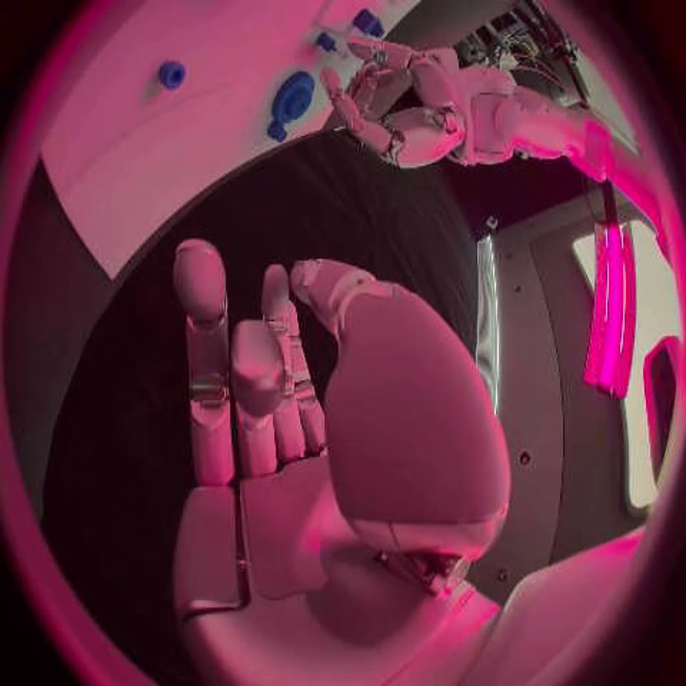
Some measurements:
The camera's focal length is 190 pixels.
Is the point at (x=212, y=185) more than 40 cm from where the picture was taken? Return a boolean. False
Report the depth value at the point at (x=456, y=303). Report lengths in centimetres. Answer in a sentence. From the viewpoint of this photo, the point at (x=456, y=303) is 173.0 cm away.
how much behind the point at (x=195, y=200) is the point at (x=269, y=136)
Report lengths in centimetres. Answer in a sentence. Taking the point at (x=195, y=200) as the reference, the point at (x=269, y=136) is farther away by 2.8 cm.
